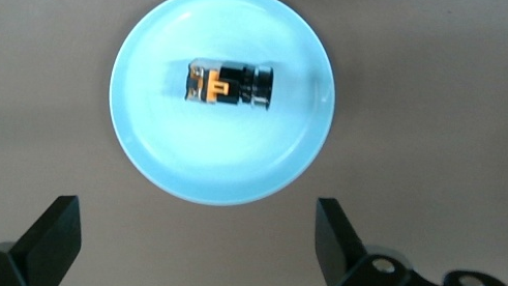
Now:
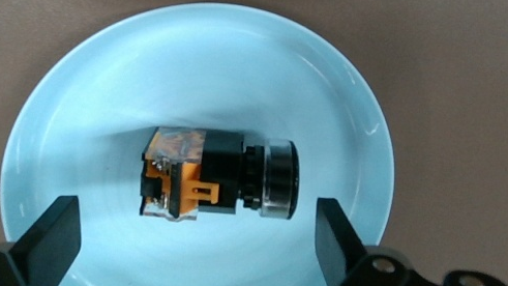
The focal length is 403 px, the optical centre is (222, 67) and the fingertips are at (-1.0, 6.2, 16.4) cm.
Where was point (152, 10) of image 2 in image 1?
out of view
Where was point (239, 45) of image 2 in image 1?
[246, 13]
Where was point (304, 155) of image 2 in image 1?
[282, 83]
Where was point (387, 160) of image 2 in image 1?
[331, 87]
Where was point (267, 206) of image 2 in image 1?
[254, 100]
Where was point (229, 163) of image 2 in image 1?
[235, 73]
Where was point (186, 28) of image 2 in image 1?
[216, 1]
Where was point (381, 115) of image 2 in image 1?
[327, 60]
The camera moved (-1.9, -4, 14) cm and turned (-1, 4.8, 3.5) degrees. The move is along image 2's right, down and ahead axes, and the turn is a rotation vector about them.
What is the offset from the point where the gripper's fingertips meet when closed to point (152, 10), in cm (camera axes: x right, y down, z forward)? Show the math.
Same point in image 1: out of view, so can't triangulate
Estimated depth ≈ 16.8 cm
Right of the camera = (x - centre x) * depth / focal length = (152 - 222) * 16.8 / 403 = -2.9 cm
Down from the camera = (y - centre y) * depth / focal length = (10 - 67) * 16.8 / 403 = -2.4 cm
From the fingertips = (right, down, depth) - fingertips = (-2.9, -2.4, 16.8) - (-1.0, 6.2, 16.4) = (-1.9, -8.6, 0.4) cm
Between the fingers? no
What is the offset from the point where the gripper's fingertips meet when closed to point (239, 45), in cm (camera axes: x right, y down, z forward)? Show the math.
Same point in image 1: (246, 13)
Lens distortion: small
With the camera's turn undone = (246, 13) rotated by (1, -4.8, -3.5) degrees = (209, 6)
Disparity in y = 6 - 45 = -39 px
Pixels from centre = 6 - 67 = -61 px
Depth = (focal length * move down - pixels from centre * move ahead) / disparity = (403 * (-4) - (-61) * 14) / (-39) = (-1612 - (-854)) / (-39) = -758 / (-39) = 19.4 cm
Right of the camera = (x - centre x) * depth / focal length = (239 - 222) * 19.4 / 403 = 0.8 cm
Down from the camera = (y - centre y) * depth / focal length = (45 - 67) * 19.4 / 403 = -1.1 cm
From the fingertips = (right, down, depth) - fingertips = (0.8, -1.1, 19.4) - (-1.0, 6.2, 16.4) = (1.8, -7.3, 3.0) cm
Between the fingers? no
